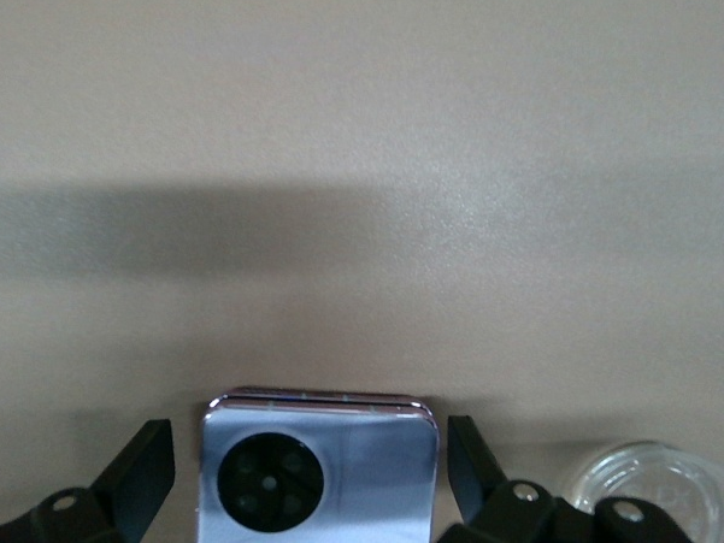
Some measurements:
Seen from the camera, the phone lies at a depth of 146 mm.
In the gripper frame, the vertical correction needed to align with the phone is 4 mm down.
